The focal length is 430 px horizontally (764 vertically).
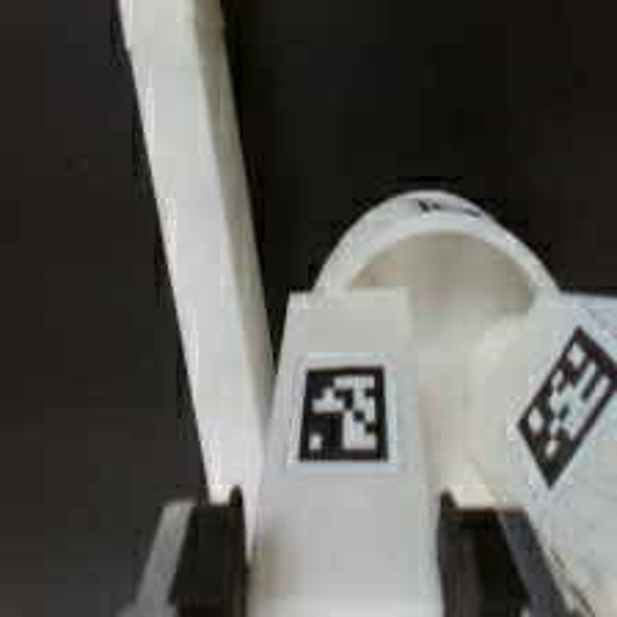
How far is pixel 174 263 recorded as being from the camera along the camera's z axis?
5.45 inches

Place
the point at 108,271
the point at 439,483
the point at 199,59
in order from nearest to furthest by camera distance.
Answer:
the point at 199,59, the point at 439,483, the point at 108,271

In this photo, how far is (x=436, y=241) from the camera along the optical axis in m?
0.15

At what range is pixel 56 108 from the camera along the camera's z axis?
0.543 feet

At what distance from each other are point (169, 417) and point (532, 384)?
135 millimetres

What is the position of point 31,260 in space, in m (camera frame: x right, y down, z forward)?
(-0.113, -0.010, 0.176)

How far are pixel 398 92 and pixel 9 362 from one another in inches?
6.70

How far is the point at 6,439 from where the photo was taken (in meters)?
0.19

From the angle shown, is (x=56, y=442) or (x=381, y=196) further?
(x=56, y=442)

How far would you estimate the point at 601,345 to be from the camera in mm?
107

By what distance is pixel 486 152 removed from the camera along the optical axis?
0.503ft

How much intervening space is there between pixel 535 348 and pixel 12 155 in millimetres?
191

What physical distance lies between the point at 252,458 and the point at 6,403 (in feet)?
0.39

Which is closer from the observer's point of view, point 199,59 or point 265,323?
point 199,59

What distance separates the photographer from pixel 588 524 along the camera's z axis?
96 mm

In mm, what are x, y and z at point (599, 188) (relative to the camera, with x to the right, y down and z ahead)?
(99, -22, 151)

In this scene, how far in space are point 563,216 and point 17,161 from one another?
0.671 ft

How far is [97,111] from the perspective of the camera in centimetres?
16.4

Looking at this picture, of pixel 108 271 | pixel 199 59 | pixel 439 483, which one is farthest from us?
pixel 108 271

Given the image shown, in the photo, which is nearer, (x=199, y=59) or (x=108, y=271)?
(x=199, y=59)

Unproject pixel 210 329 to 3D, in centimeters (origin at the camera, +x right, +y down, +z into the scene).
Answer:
(-3.3, 0.5, 14.1)

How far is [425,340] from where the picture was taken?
0.522ft

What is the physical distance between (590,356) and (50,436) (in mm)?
199
